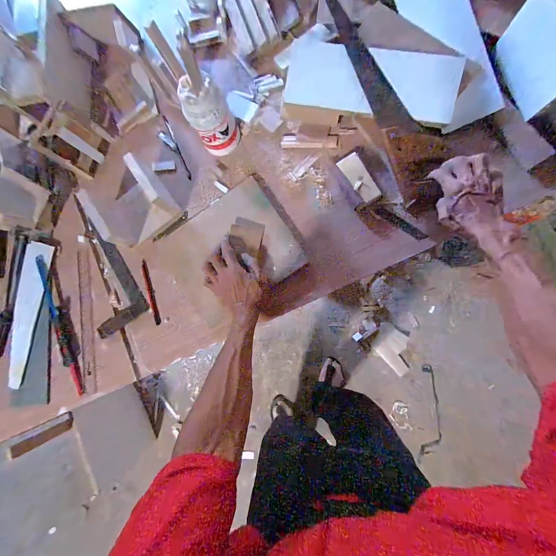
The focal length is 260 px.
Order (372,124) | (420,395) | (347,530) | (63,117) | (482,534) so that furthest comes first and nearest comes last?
(420,395)
(63,117)
(372,124)
(347,530)
(482,534)

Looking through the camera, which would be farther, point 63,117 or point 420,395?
point 420,395

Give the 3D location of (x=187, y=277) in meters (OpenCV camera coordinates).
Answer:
(-0.186, -0.001, 0.536)

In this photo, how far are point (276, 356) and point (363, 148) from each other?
975 mm

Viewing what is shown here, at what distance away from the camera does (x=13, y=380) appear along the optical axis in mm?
552

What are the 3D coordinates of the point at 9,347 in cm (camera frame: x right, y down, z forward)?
(-59.0, 15.3, 57.5)

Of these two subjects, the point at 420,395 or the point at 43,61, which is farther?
the point at 420,395

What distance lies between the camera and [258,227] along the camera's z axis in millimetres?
509

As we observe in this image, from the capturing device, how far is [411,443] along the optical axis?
1117 mm

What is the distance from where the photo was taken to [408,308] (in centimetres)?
116.4

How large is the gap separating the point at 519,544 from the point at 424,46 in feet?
2.358

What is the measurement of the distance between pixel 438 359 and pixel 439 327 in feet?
0.452

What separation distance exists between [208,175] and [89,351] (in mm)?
445

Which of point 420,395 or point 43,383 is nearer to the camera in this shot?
point 43,383

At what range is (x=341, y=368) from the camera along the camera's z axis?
118.6cm

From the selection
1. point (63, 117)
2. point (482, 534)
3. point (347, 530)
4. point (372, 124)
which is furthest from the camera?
point (63, 117)

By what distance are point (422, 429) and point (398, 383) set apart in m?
0.198

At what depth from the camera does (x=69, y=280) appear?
22.49 inches

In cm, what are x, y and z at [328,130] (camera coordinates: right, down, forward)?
(10.1, -29.5, 52.2)

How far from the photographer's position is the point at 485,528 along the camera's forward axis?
25.1cm

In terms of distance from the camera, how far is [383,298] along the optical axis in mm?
1181

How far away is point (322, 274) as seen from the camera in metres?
0.504

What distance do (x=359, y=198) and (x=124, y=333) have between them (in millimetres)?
546
